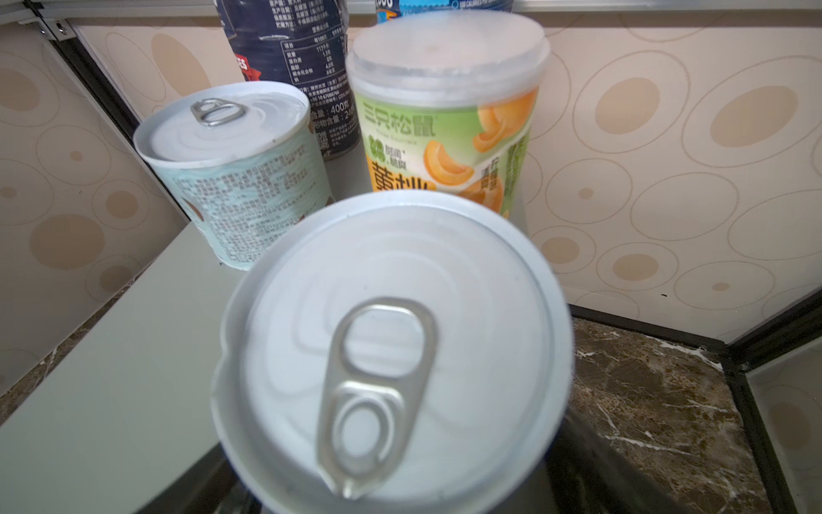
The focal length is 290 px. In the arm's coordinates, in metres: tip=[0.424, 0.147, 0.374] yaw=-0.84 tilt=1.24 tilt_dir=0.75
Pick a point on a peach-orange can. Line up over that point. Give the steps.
Peach-orange can: at (446, 72)
Spot straight below the gripper: (407, 418)
Gap right in the picture ≈ 0.016 m
Gap up in the picture ≈ 0.066 m
Picture right, in the arm's axes = (cos(yaw), sin(yaw)) = (cos(-0.84), sin(-0.84)) = (0.667, -0.745)
Picture up, in the arm's axes = (-sin(yaw), cos(yaw)) = (0.745, 0.667)
Move = gap right × picture right + gap up × picture up = 0.016 × (0.667, -0.745) + 0.066 × (0.745, 0.667) = (0.060, 0.032) m
New position = tip + move = (0.424, 0.147) + (0.060, 0.032) = (0.484, 0.179) m
Length of the move = √(0.060² + 0.032²) = 0.068 m
Already lined up (within 0.02 m)? 0.068 ≥ 0.02, so no
